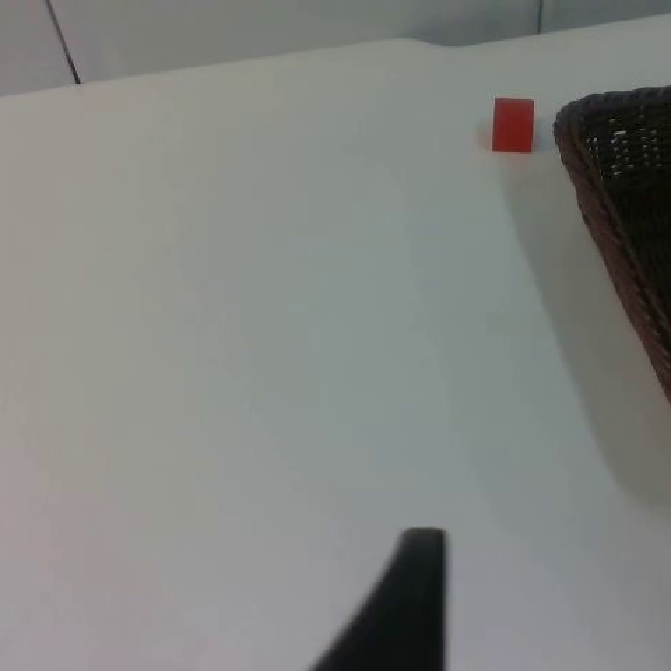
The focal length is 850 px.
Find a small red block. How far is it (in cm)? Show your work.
Position in the image: (515, 115)
Endpoints: (513, 98), (513, 151)
Span in pixels = 151 - 98 = 53 px
Physical span ≈ 3.8 cm
Depth = focal length · physical span / span in pixels = 850 · 3.8 / 53 = 60.9 cm
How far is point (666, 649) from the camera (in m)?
0.398
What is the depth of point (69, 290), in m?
0.548
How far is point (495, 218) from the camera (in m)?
0.593
